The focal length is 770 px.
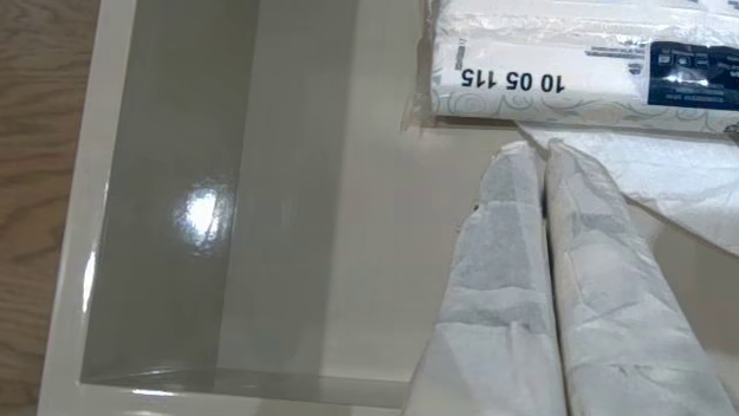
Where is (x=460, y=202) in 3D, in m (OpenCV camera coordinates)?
(0.055, -0.002, 0.456)

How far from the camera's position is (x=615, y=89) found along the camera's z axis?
41.7 centimetres

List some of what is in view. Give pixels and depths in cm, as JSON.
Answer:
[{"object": "tissue pack", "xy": [604, 39], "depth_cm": 42.4}, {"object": "open drawer", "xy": [174, 163], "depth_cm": 39.0}]

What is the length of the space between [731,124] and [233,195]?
0.29 m

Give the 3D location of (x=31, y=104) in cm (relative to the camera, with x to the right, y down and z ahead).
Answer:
(-37.8, -11.6, 94.3)

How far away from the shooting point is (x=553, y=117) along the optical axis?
44.0 centimetres

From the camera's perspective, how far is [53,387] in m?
0.32

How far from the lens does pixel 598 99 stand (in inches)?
16.55

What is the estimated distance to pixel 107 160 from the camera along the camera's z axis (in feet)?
1.09

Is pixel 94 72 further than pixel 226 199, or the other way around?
pixel 226 199

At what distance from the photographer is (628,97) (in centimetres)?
41.7

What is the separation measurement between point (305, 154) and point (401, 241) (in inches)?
3.10

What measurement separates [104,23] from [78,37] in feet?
2.11

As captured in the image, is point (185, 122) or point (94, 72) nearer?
point (94, 72)

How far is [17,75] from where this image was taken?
0.95 meters

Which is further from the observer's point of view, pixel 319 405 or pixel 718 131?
pixel 718 131

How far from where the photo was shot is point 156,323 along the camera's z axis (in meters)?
0.38

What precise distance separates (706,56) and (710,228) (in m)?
0.10
